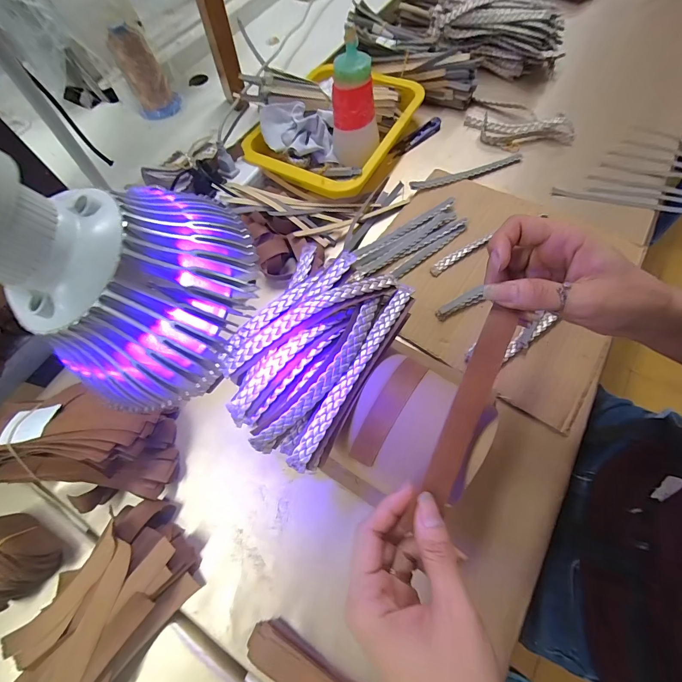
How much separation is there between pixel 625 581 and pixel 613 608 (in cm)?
2.6

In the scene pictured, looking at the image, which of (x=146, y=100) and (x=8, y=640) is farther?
(x=146, y=100)

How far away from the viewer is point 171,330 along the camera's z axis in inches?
4.79

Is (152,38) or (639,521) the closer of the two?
(639,521)

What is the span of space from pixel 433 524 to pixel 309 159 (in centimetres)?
48.4

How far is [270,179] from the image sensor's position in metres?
0.49

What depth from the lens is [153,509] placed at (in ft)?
1.04

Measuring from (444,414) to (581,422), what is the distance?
0.19m

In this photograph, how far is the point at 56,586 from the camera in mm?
311

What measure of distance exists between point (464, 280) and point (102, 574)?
0.46m

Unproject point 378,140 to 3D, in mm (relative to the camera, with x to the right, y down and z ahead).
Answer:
(55, -296, 505)

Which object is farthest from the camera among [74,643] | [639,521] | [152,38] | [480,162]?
[152,38]

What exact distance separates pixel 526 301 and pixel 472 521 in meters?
0.22

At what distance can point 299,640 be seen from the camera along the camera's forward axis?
0.28 meters

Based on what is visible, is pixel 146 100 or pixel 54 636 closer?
pixel 54 636

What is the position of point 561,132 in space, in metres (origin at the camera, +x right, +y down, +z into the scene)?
(0.318, -0.300, 0.493)

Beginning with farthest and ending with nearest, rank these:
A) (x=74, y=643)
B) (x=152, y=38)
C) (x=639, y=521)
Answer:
1. (x=152, y=38)
2. (x=639, y=521)
3. (x=74, y=643)

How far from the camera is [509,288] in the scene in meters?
0.23

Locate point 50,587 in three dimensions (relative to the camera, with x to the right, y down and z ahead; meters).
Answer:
(-0.266, 0.225, 0.313)

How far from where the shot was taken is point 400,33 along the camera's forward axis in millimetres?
586

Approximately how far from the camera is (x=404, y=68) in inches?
21.01

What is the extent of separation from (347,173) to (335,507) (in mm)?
404

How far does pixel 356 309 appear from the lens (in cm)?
27.0
